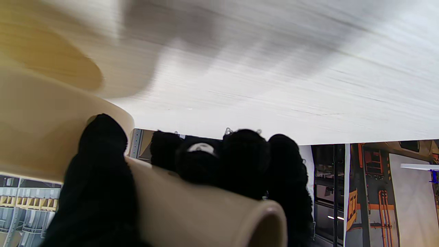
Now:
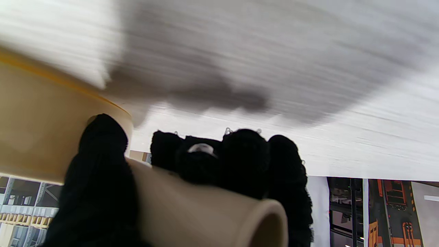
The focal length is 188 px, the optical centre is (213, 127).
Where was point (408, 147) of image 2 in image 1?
[387, 82]
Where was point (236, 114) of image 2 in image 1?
[203, 39]
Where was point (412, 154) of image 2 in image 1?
[391, 95]
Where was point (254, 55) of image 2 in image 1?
out of view
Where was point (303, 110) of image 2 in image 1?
[273, 23]
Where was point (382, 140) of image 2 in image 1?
[361, 73]
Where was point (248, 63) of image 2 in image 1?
out of view
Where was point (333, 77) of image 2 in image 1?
out of view
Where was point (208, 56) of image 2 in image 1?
out of view
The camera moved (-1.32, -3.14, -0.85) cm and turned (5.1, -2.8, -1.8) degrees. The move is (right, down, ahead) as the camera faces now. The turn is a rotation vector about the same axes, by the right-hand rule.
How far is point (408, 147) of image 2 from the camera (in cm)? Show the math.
In image 1: (387, 82)
Lens distortion: small
Without the rotation = (387, 82) rotated by (-5.1, 2.8, 1.8) degrees = (403, 103)
Shift in y = 103 − 147 = -44 px
Pixels from centre = 103 − 127 = -24 px
Depth = (focal length × move down − pixels from centre × move ahead) / shift = (188 × (-3.14) − (-24) × (-0.85)) / (-44) = (-590.32 − 20.4) / (-44) = -610.72 / (-44) = 13.9 cm
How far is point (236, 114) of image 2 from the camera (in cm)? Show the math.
In image 1: (203, 39)
Lens distortion: small
Without the rotation = (203, 39) rotated by (-5.1, 2.8, 1.8) degrees = (215, 59)
Shift in y = 59 − 114 = -55 px
Pixels from centre = 59 − 127 = -68 px
Depth = (focal length × move down − pixels from centre × move ahead) / shift = (188 × (-3.14) − (-68) × (-0.85)) / (-55) = (-590.32 − 57.8) / (-55) = -648.12 / (-55) = 11.8 cm
